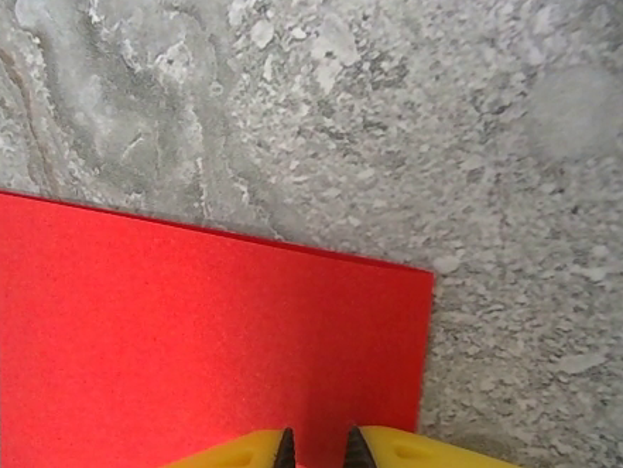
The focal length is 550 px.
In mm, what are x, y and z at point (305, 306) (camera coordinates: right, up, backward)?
(-1, -12, -91)

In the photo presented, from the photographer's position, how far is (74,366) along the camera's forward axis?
11.5 cm

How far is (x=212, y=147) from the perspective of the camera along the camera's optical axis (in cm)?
9.4

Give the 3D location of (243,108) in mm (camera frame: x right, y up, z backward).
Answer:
(-11, 21, -91)

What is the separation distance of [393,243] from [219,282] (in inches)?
1.26

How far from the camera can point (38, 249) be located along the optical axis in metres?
0.11

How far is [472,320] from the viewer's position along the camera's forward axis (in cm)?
8.1

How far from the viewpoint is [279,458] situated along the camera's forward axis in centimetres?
7.8

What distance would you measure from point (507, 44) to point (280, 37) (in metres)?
0.03

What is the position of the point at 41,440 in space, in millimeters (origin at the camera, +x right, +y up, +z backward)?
(-60, -46, -123)

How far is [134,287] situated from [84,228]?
0.051ft

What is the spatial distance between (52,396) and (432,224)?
9.1cm

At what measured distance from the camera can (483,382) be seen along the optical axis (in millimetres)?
82

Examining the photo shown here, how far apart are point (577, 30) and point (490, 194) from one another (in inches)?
0.93

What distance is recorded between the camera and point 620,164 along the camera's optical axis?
0.232 feet

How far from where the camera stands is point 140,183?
101mm

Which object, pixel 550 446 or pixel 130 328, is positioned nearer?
pixel 550 446

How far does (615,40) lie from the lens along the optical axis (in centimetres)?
6.9

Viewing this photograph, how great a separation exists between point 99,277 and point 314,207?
48 mm

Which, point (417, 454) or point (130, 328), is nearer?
point (417, 454)
